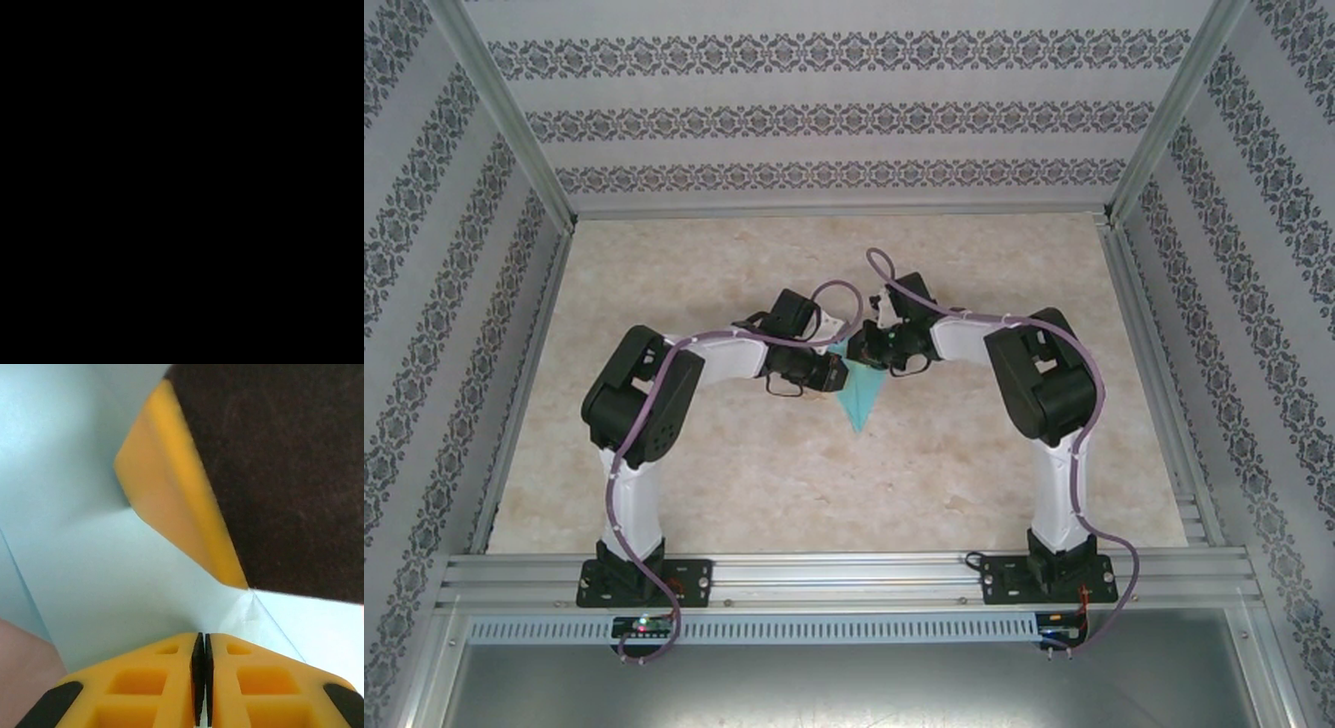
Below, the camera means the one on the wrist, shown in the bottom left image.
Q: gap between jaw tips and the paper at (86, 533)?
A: Close to 45 millimetres.
